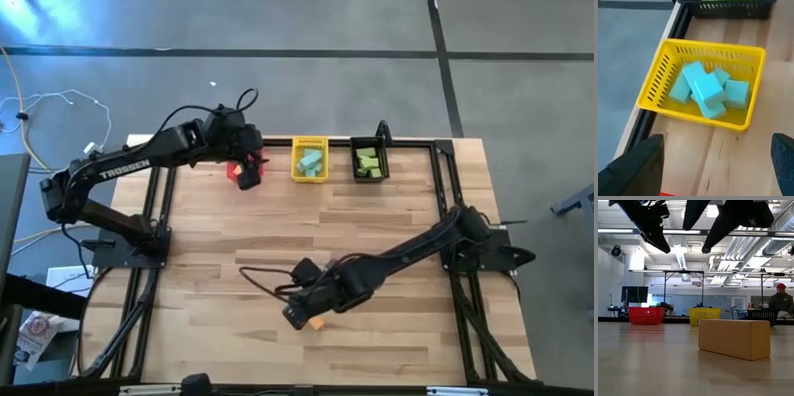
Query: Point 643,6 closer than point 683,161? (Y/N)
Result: N
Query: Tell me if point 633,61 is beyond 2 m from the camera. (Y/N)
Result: N
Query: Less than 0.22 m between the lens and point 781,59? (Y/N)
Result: N
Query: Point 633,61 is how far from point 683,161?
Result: roughly 1.338 m
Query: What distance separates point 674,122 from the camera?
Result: roughly 0.385 m
